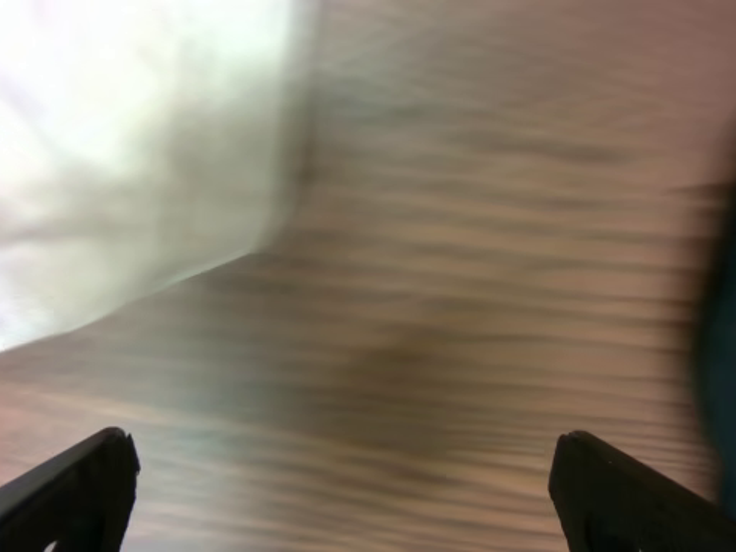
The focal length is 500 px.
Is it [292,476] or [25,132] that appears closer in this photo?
[25,132]

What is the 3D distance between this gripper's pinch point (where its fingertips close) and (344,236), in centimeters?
8.5

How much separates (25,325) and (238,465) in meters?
0.087

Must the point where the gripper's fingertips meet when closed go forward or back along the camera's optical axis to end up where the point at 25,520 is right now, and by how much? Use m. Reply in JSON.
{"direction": "back", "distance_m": 0.034}

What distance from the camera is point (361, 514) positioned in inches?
7.62

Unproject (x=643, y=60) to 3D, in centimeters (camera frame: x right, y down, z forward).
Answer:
(8.9, -7.0, 16.5)

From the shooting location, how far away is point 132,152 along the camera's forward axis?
150 millimetres

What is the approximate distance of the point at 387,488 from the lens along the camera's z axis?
0.630ft

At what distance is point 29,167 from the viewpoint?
0.481 ft

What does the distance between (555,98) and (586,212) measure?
0.131 ft

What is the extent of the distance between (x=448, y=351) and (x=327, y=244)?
5.9 cm

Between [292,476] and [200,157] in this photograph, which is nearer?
[200,157]

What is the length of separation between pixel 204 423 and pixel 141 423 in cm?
2.2

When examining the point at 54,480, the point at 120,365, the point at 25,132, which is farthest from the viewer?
the point at 120,365

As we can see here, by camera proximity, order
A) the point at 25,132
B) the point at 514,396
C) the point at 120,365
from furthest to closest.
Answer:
the point at 514,396, the point at 120,365, the point at 25,132

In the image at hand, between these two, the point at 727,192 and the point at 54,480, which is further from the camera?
the point at 727,192

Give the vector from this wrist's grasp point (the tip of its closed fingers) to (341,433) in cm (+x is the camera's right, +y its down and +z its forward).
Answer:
(-0.5, 2.4, 8.9)

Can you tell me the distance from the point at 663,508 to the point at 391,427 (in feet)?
0.413

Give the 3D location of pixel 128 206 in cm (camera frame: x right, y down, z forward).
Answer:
(-7.6, -2.2, 15.3)

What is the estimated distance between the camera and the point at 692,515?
0.207ft

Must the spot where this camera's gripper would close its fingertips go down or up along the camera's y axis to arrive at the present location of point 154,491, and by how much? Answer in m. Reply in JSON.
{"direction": "down", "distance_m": 0.045}

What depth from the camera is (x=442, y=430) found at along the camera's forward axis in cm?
18.9

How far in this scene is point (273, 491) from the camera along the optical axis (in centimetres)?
18.6

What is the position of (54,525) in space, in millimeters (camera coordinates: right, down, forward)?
(-44, 35, 67)

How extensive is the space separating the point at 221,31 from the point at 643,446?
0.217m

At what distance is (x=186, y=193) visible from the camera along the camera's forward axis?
0.155 meters

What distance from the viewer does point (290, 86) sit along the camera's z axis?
0.497 feet
